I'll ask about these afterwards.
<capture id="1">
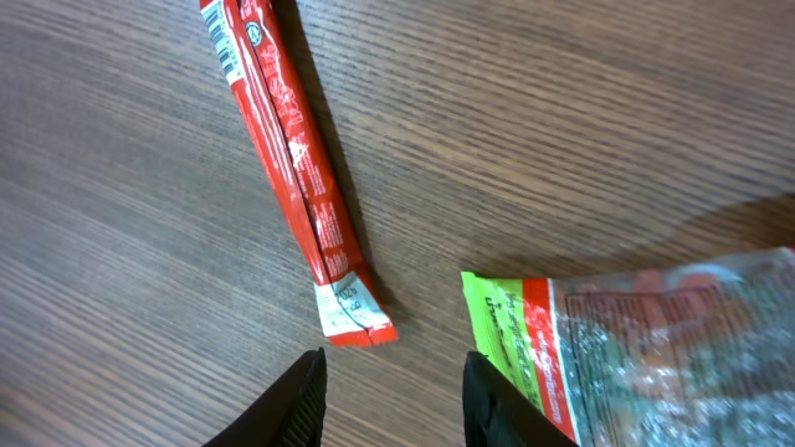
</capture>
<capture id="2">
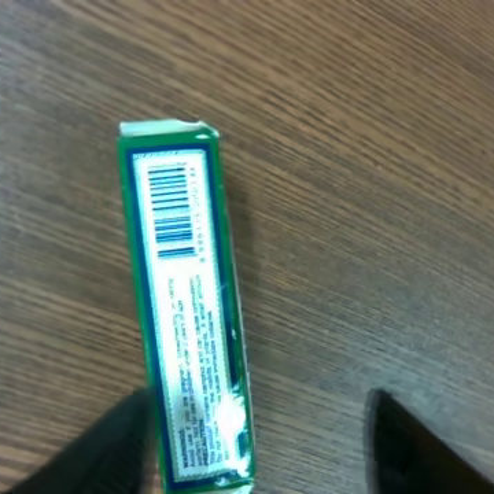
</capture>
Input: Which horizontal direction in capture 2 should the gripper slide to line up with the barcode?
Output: left
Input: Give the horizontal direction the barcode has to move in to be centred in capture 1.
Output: right
